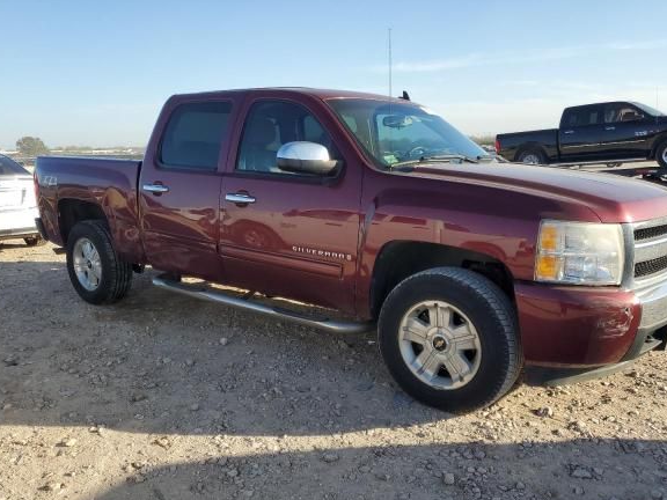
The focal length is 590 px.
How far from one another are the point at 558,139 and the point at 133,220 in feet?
38.4

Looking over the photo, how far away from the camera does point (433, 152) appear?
13.4 feet

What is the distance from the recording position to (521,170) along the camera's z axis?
374 cm

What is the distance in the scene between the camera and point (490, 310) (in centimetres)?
310

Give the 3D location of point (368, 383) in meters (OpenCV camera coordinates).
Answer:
(0.23, 0.87, 3.83)

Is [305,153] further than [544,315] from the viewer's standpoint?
Yes

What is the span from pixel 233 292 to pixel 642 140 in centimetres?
1098

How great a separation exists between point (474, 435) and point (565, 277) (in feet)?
3.19

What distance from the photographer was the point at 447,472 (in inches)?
111

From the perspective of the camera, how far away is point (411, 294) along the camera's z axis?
3359mm

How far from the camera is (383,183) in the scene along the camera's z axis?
348 centimetres

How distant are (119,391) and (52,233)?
282cm

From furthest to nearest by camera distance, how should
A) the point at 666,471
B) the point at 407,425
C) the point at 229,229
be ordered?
the point at 229,229 → the point at 407,425 → the point at 666,471

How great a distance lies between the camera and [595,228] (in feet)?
9.49

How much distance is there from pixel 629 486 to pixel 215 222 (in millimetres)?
3018

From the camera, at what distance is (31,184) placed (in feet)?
27.6

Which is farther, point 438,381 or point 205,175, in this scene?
point 205,175

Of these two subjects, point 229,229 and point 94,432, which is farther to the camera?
point 229,229

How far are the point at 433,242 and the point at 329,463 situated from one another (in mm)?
1286

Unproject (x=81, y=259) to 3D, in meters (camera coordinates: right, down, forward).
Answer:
(-2.39, 0.09, 5.63)

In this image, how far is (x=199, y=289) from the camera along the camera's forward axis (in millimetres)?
4710

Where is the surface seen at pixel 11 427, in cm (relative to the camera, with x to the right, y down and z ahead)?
(-181, 100, 333)

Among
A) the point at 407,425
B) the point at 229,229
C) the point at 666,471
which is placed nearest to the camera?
the point at 666,471
